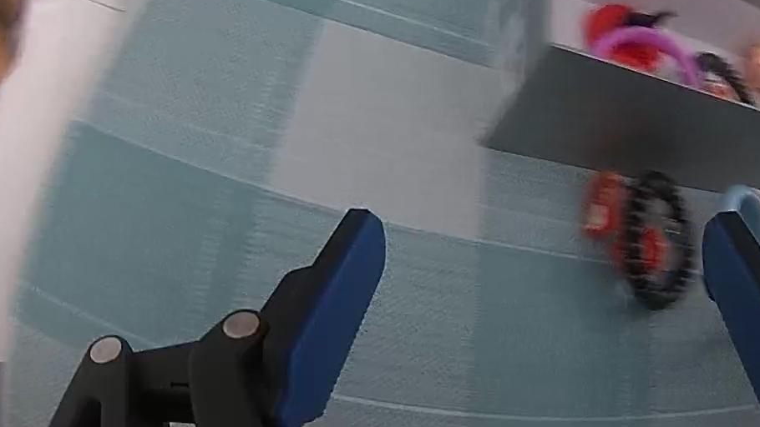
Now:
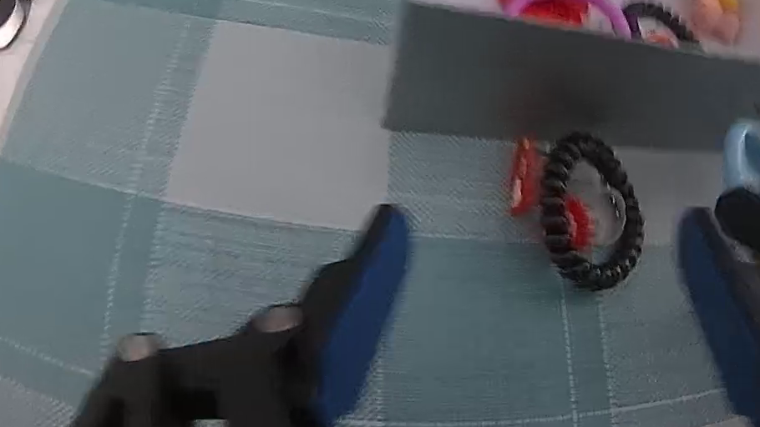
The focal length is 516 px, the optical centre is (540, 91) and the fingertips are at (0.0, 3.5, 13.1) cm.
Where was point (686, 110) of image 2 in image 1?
[744, 161]
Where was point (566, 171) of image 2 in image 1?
[644, 203]
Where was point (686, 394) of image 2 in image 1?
[719, 407]
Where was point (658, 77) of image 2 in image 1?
[729, 130]
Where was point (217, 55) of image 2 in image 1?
[322, 53]
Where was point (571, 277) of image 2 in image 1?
[638, 295]
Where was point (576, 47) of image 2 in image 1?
[677, 100]
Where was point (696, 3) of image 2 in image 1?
[752, 62]
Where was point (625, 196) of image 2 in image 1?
[684, 230]
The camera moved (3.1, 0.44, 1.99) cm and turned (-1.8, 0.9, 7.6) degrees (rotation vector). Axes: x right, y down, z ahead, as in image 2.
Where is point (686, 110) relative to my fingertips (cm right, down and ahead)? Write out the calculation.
In image 1: (744, 161)
Lens distortion: too large to triangulate
Depth by eye ~ 18.3 cm
Right of the camera = (x - centre x) * depth / focal length = (686 - 540) * 18.3 / 516 = 5.2 cm
Down from the camera = (y - centre y) * depth / focal length = (110 - 91) * 18.3 / 516 = 0.7 cm
Offset = (right, down, depth) - fingertips = (5.2, 0.7, 18.3) - (0.0, 3.5, 13.1) = (5.2, -2.8, 5.2) cm
Between the fingers? no
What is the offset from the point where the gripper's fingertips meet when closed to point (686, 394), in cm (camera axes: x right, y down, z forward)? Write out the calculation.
In image 1: (719, 407)
Lens distortion: too large to triangulate
Depth by eye ~ 15.0 cm
Right of the camera ~ 5.0 cm
Down from the camera ~ 10.5 cm
Offset = (right, down, depth) - fingertips = (5.0, 10.5, 15.0) - (0.0, 3.5, 13.1) = (5.0, 7.0, 1.9) cm
Between the fingers? no
